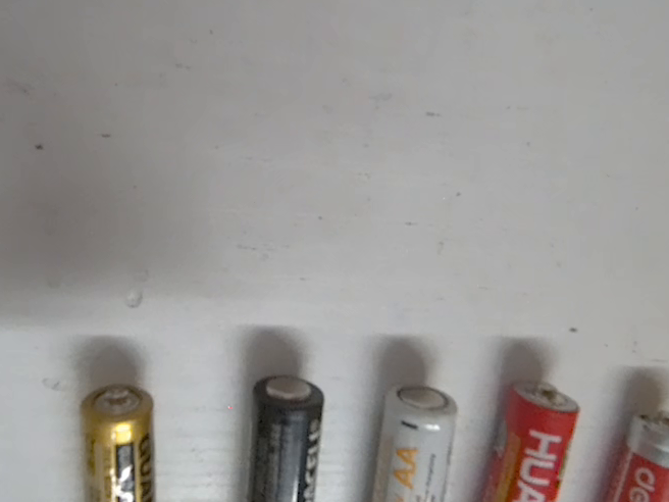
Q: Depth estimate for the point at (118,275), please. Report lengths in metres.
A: 0.123 metres.
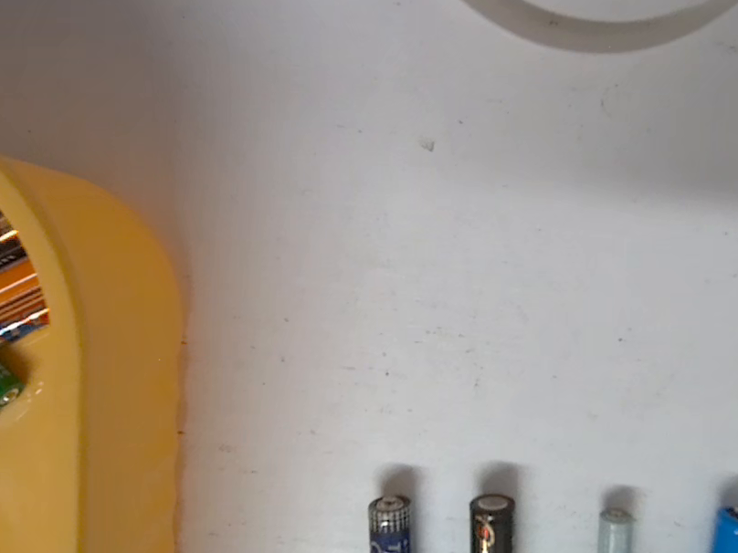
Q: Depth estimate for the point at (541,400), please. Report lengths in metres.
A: 0.183 metres.
